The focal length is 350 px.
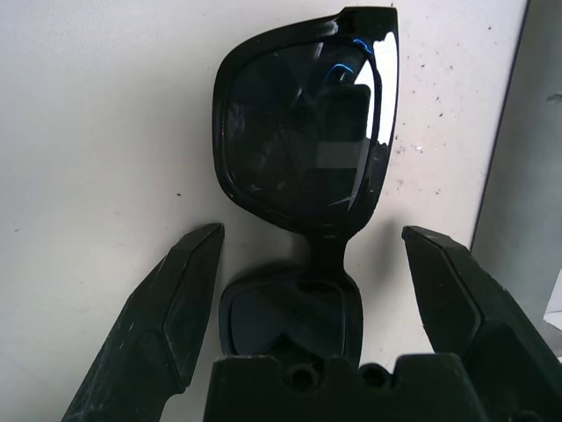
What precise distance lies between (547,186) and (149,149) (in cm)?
14.3

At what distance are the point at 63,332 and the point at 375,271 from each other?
0.385ft

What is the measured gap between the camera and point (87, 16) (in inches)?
3.33

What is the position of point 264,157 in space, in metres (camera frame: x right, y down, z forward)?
(-0.005, -0.015, 0.103)

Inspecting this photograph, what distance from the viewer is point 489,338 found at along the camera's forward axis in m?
0.078

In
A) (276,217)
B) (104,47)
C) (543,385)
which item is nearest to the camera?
(543,385)

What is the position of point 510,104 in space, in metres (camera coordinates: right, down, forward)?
(0.087, -0.039, 0.129)

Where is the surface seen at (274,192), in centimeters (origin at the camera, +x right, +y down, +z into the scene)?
(-0.2, -0.5, 10.6)

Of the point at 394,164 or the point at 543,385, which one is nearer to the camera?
the point at 543,385

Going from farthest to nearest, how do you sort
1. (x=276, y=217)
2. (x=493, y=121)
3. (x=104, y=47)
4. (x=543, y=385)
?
(x=493, y=121)
(x=276, y=217)
(x=104, y=47)
(x=543, y=385)

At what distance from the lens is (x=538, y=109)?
4.93 inches

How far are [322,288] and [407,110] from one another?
0.222ft

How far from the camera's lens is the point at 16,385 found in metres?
0.118

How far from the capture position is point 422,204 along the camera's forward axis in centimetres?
13.5

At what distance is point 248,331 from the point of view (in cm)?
12.5

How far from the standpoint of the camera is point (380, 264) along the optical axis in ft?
0.464

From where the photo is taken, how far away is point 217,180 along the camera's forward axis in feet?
0.360

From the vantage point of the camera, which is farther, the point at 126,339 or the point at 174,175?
the point at 174,175

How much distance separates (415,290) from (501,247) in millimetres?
59

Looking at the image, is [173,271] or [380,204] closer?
[173,271]

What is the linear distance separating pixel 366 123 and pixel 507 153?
0.232 feet

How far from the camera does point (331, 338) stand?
12.3 centimetres
